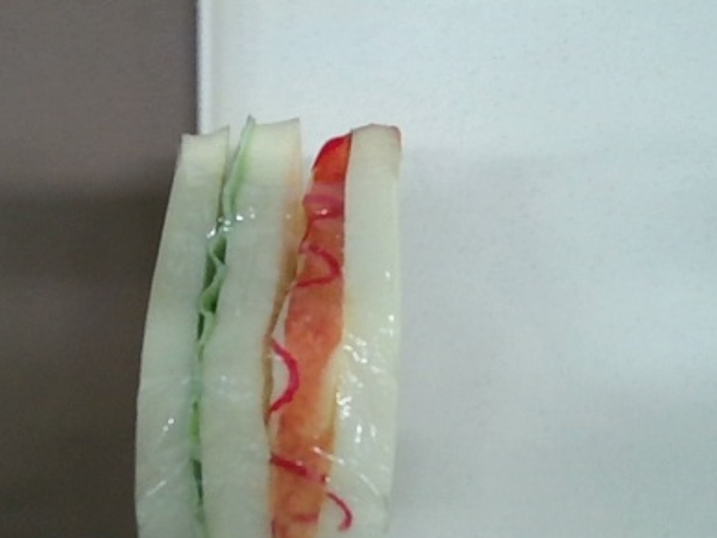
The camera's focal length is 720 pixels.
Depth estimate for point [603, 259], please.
Maybe 23.9 cm.
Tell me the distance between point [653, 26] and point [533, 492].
My estimate is 16.1 cm.
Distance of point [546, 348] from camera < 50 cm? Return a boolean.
True
